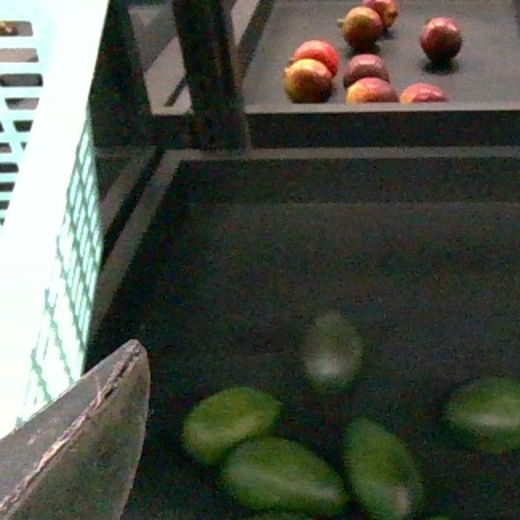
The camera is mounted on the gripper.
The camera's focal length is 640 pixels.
Operator: how far is the hand from the mango at 383,471 at the finger tips
In cm, please.
Robot: around 38.5 centimeters
